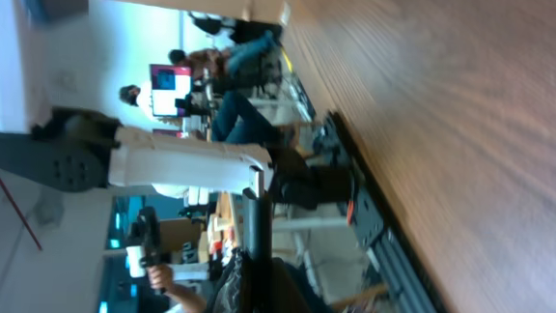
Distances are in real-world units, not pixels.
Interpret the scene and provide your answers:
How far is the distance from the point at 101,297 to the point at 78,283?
290 mm

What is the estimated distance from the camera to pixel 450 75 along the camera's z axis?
0.32 metres

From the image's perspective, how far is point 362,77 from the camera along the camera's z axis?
1.540ft

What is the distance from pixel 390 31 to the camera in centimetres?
40.8

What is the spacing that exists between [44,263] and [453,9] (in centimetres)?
417.0

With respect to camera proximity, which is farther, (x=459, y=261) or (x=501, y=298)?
(x=459, y=261)

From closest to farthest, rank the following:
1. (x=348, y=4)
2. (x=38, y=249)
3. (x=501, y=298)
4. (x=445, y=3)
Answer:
1. (x=501, y=298)
2. (x=445, y=3)
3. (x=348, y=4)
4. (x=38, y=249)

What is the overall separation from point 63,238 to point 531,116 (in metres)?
4.32

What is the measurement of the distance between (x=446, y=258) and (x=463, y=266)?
2.0 cm

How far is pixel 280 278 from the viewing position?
2.96 inches

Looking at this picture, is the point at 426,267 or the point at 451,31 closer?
the point at 451,31

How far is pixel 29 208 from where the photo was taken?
343.3 cm

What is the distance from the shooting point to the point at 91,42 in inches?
121.38

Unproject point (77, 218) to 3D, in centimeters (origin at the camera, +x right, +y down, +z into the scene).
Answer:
(-246.5, 76.6, 371.9)

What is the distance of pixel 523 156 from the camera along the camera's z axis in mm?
251

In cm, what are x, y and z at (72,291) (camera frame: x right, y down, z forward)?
(-220.4, 144.7, 323.6)

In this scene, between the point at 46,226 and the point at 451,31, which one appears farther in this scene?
the point at 46,226

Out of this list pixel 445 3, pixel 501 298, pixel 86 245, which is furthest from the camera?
pixel 86 245

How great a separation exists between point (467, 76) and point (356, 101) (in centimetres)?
19.3

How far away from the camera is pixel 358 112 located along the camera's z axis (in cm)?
47.5

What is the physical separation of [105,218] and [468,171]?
441.4 cm

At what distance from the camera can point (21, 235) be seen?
10.613 ft

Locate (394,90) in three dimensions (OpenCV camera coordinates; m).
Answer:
(0.146, -0.083, 0.399)
